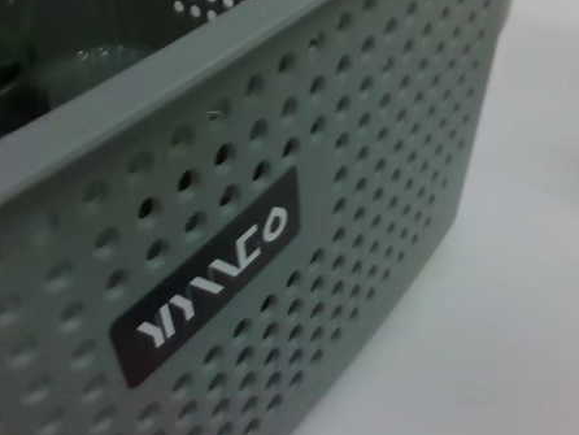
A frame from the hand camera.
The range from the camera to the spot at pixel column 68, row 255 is 12.9 cm.
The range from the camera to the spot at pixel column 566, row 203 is 34.7 cm.
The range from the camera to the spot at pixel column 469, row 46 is 24.3 cm.
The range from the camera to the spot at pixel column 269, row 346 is 20.3 cm.
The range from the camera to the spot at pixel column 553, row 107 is 40.2 cm.
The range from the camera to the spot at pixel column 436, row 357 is 28.4 cm.
